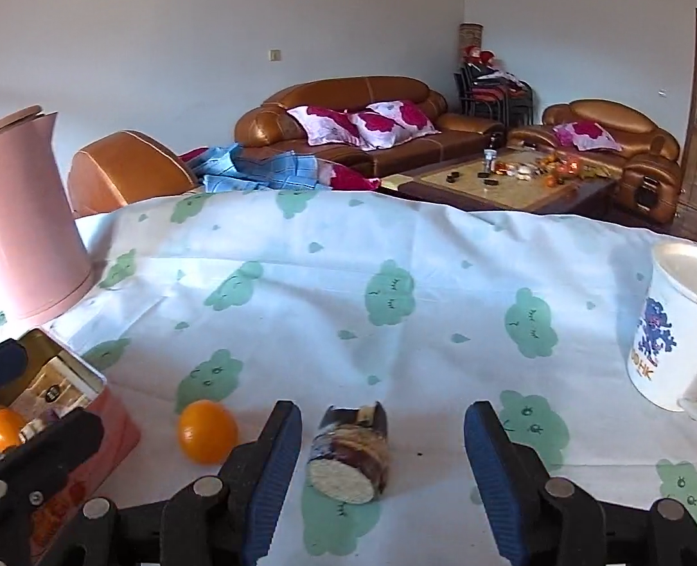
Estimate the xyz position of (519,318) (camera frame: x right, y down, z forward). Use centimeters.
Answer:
(14.0, 2.8, 30.1)

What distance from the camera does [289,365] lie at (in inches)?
10.79

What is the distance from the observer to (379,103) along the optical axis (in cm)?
286.0

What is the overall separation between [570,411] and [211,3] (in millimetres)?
2912

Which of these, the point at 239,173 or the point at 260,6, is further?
the point at 260,6

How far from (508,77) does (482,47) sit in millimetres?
677

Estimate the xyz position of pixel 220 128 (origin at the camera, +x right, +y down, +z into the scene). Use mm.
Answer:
(-899, -1079, 2501)

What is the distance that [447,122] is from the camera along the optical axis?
3.157m

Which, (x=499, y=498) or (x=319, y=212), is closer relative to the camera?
(x=499, y=498)

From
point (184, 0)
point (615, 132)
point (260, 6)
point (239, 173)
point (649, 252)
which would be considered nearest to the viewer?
point (649, 252)

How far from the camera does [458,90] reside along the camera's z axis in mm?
3852

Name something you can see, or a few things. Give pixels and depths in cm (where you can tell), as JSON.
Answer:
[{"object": "white lidded mug", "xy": [691, 329], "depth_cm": 16.8}, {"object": "pink kettle", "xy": [13, 232]}, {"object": "tray", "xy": [116, 419], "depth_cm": 20.1}]

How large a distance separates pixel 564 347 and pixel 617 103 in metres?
3.825

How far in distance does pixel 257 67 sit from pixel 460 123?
174.4 cm

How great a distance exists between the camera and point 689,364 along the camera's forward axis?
6.91 inches

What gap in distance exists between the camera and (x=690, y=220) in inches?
99.50

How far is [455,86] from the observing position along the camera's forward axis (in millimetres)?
3909

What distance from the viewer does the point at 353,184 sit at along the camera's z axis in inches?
63.26
